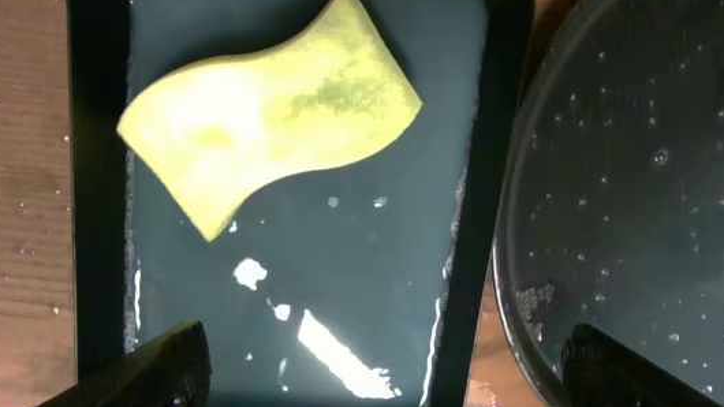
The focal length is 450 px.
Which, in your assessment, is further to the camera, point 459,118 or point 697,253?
point 697,253

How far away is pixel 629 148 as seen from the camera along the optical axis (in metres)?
0.236

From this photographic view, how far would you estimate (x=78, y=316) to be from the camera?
0.204 m

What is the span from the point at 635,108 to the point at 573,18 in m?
0.064

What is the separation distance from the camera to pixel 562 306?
258 millimetres

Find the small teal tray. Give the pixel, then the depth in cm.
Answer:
(480, 148), 22.5 cm

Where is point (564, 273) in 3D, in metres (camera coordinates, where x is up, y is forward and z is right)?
(-0.041, 0.253, 0.119)

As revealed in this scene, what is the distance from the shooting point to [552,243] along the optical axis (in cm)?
24.8

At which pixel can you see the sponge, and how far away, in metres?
(268,107), 0.195 metres

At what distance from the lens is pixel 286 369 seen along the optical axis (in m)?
0.257

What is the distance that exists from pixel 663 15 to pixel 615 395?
0.744ft

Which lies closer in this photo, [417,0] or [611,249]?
[417,0]

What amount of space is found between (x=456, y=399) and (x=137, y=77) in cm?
23.2

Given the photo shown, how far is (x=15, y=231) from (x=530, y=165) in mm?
269

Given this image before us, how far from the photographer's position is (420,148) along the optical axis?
0.762ft

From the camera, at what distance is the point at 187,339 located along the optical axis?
0.089 metres

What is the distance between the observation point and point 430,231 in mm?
244

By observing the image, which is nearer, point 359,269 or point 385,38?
point 385,38

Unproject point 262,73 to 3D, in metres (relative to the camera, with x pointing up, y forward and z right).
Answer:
(0.055, 0.189, -0.042)
